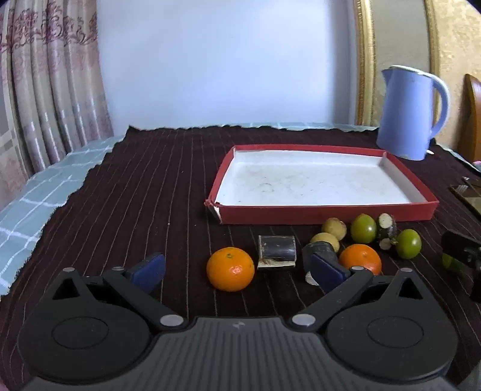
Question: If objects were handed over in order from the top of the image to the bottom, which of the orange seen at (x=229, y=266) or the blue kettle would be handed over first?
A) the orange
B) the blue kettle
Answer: B

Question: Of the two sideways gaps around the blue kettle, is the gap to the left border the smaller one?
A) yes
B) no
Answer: B

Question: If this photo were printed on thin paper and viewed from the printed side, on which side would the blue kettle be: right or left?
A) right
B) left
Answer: A

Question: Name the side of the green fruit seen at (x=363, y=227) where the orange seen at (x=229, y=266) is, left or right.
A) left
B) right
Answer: A

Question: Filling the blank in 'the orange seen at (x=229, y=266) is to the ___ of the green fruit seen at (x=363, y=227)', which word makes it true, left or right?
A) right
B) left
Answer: B

